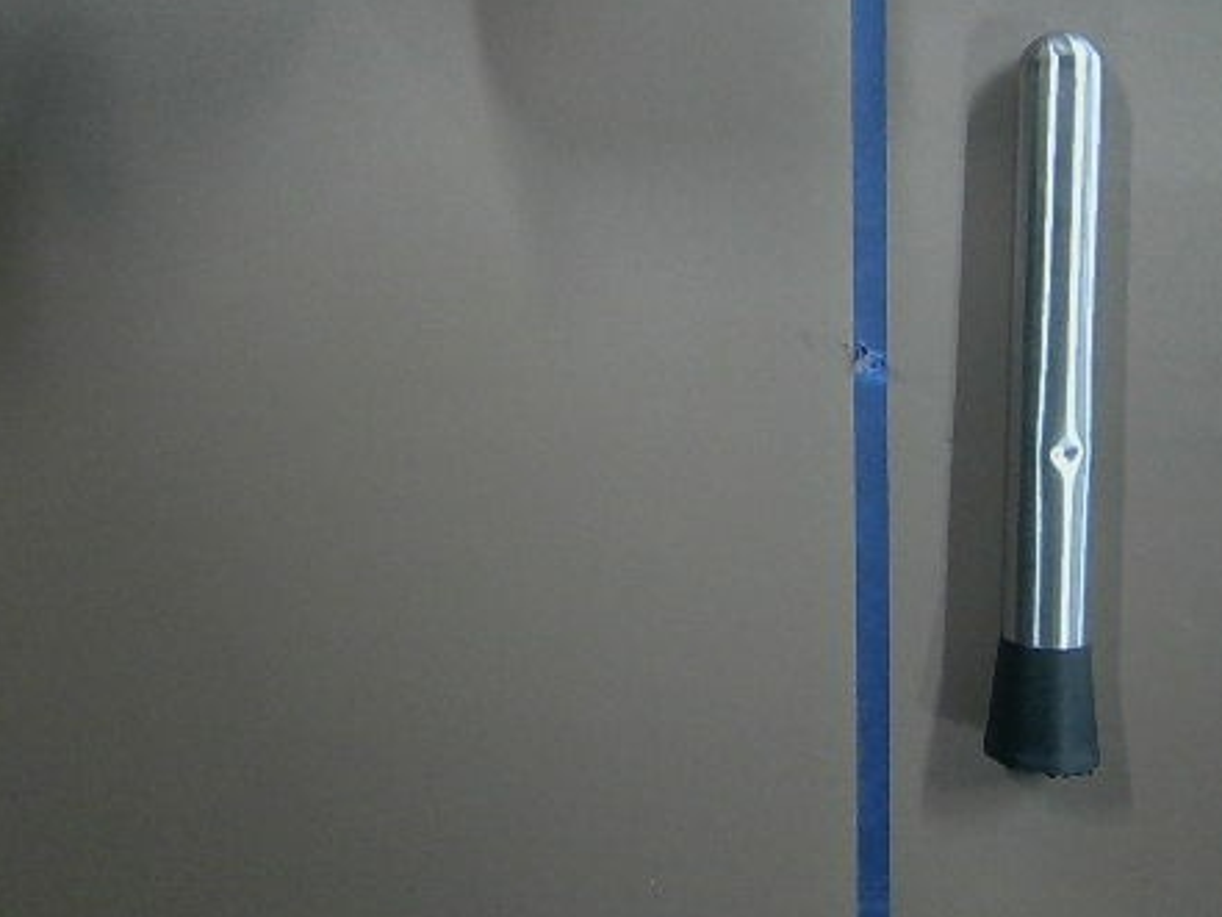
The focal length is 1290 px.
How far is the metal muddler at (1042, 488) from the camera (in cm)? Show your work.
Actual size ≈ 20.5 cm
Endpoints: (1041, 771), (1045, 37)
Apparent size = √((1045 − 1041)² + (771 − 37)²) = 734 px
Distance from the camera = focal length × actual size ÷ apparent size = 1290 × 20.5 ÷ 734 = 36.0 cm
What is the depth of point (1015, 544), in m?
0.369
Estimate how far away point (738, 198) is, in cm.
38.2
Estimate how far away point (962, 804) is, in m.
0.386
